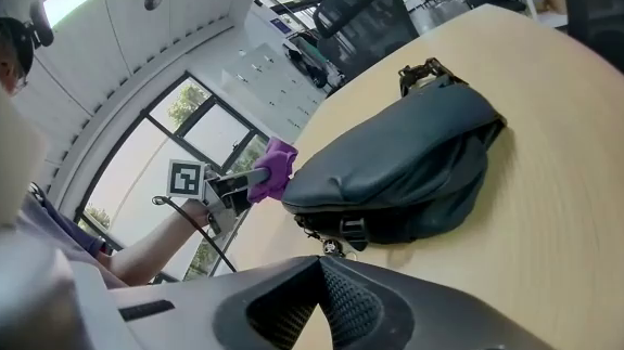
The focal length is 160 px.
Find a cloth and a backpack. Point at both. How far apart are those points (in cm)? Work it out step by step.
Cloth: pixel (272, 168), depth ≈ 33.2 cm
Backpack: pixel (402, 172), depth ≈ 10.7 cm
Offset across the image ≈ 15.8 cm
Depth offset = 33.2 - 10.7 = 22.5 cm
Total distance = sqrt(offset across the image^2 + depth offset^2) = sqrt(15.8^2 + 22.5^2) = 27.5 cm
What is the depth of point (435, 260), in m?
0.124
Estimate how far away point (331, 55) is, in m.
0.796
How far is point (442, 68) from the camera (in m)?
0.218
